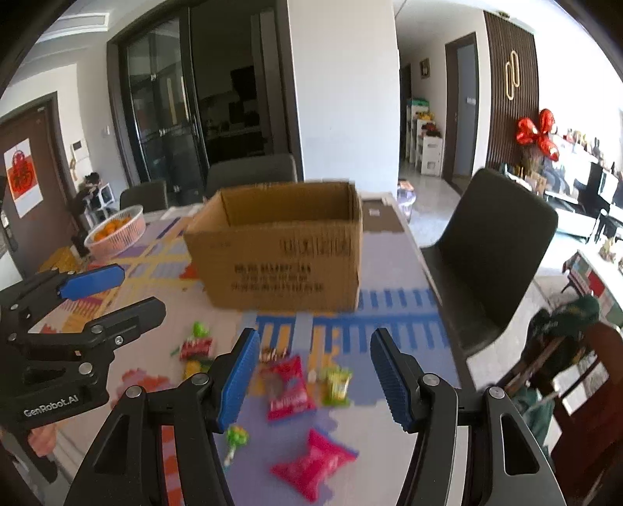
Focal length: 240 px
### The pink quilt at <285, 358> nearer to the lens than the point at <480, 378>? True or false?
Not in view.

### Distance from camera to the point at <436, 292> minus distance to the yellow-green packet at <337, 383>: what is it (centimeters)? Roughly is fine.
~12 cm.

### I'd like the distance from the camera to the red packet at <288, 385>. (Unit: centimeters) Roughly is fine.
~25 cm.

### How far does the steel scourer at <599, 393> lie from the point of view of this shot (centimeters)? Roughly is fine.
No steel scourer in view.

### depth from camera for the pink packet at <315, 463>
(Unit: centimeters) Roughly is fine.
~16 cm.

